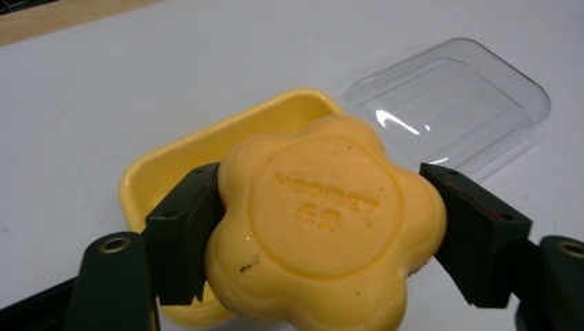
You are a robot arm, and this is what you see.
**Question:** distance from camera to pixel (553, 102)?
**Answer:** 23.3cm

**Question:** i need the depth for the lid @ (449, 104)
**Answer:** 23.0cm

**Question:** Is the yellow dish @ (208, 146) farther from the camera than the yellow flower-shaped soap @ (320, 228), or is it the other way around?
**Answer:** the yellow dish

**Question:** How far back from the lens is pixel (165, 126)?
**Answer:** 21.2cm

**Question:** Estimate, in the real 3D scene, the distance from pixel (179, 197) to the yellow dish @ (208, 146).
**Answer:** 10.1cm

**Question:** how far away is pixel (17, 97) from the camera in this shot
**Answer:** 22.3cm

